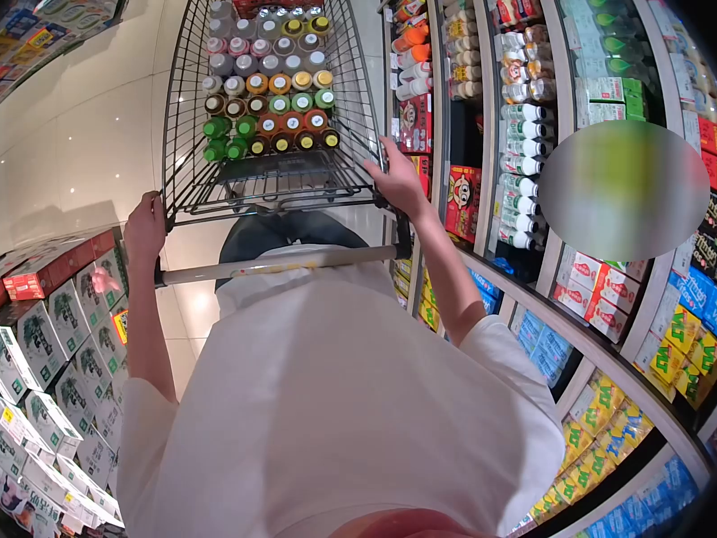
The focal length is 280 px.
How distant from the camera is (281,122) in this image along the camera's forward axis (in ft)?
2.206

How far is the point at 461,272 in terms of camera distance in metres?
0.451

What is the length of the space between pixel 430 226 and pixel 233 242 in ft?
1.516

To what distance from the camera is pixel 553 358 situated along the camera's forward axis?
1.713 ft

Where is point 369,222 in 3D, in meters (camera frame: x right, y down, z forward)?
(0.075, -0.295, 1.759)

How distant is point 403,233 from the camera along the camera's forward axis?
1.735ft

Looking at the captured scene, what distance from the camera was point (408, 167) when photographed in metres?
0.492

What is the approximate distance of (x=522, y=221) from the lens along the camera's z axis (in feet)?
2.097

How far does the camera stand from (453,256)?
45.4 cm

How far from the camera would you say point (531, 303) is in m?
0.516

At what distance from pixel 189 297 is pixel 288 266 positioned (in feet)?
3.805

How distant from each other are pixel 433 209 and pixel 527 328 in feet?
1.400

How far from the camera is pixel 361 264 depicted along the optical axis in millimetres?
534

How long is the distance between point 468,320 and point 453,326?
2.8cm

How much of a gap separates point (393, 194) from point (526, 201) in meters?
0.400

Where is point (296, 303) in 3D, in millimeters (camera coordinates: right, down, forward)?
(-80, 44, 352)

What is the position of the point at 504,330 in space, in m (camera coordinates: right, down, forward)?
(0.196, 0.081, 0.328)
